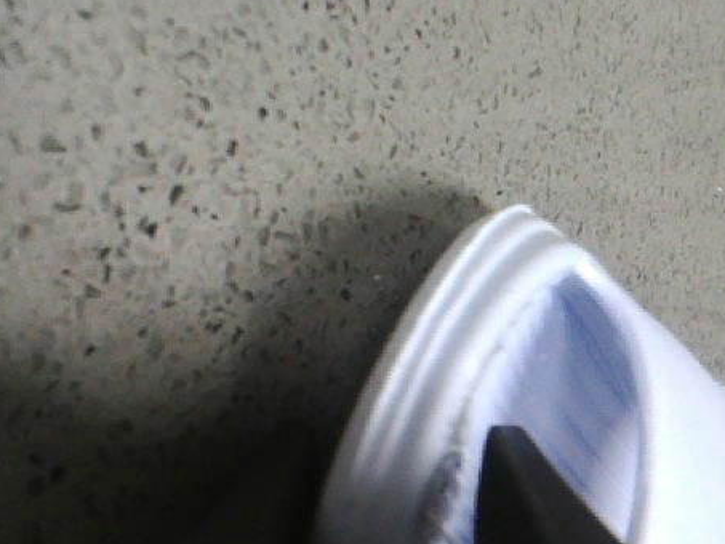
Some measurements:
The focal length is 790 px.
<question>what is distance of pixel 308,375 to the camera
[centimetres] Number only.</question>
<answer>13.5</answer>
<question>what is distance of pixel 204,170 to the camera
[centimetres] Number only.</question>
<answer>11.7</answer>
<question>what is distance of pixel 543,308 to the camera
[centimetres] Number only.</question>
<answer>15.5</answer>
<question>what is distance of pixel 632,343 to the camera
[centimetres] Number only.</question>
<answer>15.8</answer>
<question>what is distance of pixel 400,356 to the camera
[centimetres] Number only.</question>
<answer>13.2</answer>
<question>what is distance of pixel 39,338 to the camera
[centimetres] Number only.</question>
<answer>10.0</answer>
